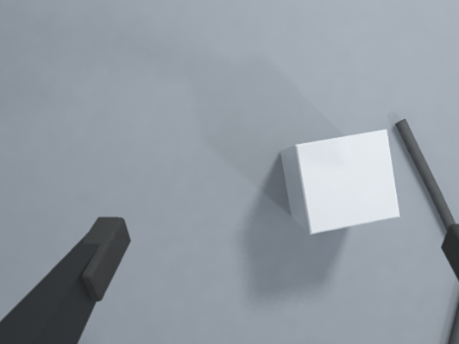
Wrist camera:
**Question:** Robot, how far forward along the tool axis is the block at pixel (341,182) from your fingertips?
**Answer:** Still 3.4cm.

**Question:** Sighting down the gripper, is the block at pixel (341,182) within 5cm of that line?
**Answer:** yes

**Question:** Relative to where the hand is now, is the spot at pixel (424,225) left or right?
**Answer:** Should be right.

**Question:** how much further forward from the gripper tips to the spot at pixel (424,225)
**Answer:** Still 7.0cm.

